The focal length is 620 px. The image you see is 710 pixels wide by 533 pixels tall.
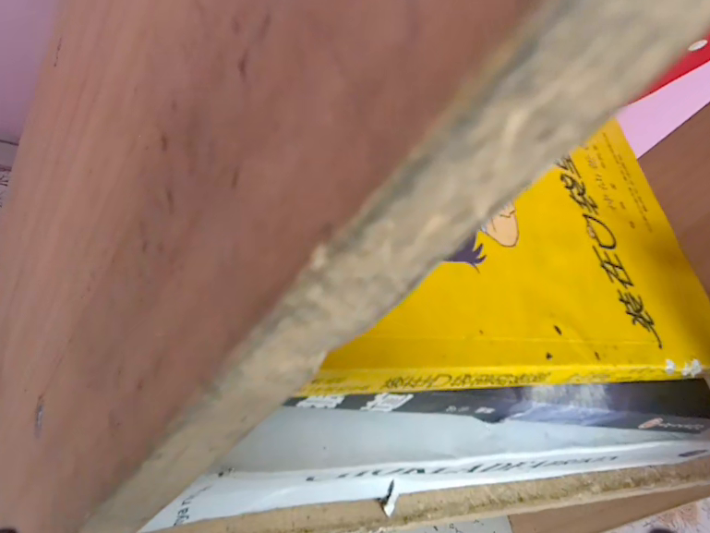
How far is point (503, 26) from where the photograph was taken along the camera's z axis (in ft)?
0.135

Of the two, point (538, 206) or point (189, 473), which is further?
point (538, 206)

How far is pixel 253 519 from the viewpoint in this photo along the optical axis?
0.174 m

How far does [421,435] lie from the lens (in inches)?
6.78

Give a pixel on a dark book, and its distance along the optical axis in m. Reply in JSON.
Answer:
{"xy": [511, 405], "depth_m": 0.178}

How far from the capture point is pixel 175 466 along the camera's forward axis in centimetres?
9.9

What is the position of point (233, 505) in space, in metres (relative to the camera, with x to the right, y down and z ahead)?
(-0.031, 0.056, 0.162)

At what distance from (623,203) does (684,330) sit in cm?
5.2

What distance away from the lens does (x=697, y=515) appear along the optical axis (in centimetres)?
66.4

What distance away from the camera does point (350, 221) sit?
0.055 meters

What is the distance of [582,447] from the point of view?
0.209m

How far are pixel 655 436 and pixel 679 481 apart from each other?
3.37 inches

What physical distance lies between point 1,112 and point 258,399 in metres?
0.439

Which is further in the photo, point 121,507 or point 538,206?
point 538,206

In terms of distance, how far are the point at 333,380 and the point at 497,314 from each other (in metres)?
0.057

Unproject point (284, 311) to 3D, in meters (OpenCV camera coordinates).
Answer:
(-0.007, 0.004, 0.064)

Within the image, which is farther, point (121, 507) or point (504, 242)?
point (504, 242)

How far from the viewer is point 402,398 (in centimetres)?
15.9
